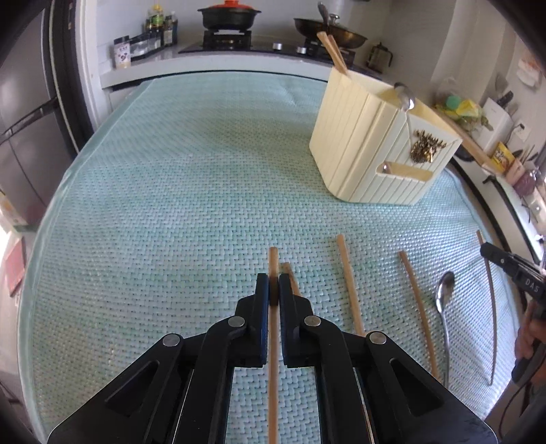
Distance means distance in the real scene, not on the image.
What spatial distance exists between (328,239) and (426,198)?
0.742ft

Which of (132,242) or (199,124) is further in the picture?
(199,124)

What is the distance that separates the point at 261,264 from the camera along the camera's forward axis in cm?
17.7

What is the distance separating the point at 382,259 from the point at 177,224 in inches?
8.16

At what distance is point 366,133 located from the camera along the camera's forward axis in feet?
0.542

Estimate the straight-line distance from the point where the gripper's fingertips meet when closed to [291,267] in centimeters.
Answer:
5.2

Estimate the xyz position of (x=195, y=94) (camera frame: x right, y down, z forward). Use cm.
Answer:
(-16.2, -28.1, 36.7)

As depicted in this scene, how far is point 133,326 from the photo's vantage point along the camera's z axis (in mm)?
126

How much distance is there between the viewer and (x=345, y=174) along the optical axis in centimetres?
20.8

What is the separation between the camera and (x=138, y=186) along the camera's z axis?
0.678 feet

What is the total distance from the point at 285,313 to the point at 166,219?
0.158m

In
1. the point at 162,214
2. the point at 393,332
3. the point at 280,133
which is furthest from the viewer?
the point at 280,133

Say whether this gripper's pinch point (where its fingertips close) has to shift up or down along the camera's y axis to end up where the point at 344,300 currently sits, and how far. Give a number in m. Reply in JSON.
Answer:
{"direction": "down", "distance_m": 0.029}

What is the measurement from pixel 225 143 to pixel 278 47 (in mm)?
574

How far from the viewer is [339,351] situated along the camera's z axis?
56 millimetres

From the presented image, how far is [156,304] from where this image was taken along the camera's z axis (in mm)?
142

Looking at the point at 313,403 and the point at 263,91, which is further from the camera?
the point at 263,91

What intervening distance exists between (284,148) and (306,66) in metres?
0.435

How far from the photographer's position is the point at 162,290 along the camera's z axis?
0.149m

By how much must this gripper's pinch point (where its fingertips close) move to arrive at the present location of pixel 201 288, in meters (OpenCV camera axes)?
(-0.056, 0.015, 0.026)

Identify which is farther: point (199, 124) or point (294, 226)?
point (199, 124)

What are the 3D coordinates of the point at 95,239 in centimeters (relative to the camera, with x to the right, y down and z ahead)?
(-17.9, 1.4, 16.0)

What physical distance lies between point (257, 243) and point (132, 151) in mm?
224

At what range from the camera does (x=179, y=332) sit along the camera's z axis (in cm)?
13.3

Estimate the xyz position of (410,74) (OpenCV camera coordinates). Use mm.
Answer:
(685, -745, 663)

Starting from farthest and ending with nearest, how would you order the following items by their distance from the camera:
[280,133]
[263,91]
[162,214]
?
[263,91] → [280,133] → [162,214]

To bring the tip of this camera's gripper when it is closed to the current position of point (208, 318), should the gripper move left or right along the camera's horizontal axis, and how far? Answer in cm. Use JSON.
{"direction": "left", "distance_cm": 4.7}
